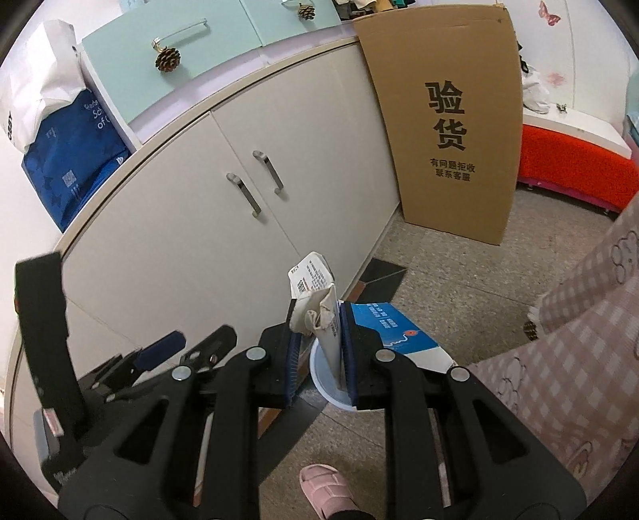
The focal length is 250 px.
(1) What is the distance between the point at (x=433, y=376) and the point at (x=390, y=397), measured point to point in m? Leave out the unit.
Solution: 0.020
(2) What's the camera depth reading for the point at (x=210, y=355) in m? Leave out the unit.
Solution: 0.127
(3) need distance the point at (x=229, y=280) to the point at (x=513, y=209)
In m, please. Leave out the unit.
Solution: 1.128
(4) Give an estimate of the distance between the point at (x=149, y=258) and the point at (x=210, y=355). In m, please. Leave out the unit.
Solution: 0.287
(5) Is it the case that the point at (x=229, y=280) is closer to the camera than the point at (x=513, y=209)?
Solution: yes
(6) Find the distance between the point at (x=390, y=397) and the camera. In m, please. Leave out the unit.
Solution: 0.061
(7) From the camera, how far is the point at (x=343, y=440) in m? Leave out the unit.
Solution: 0.562
(8) How far away from the viewer does the point at (x=433, y=376) sit in m? Leave out the unit.
Solution: 0.070
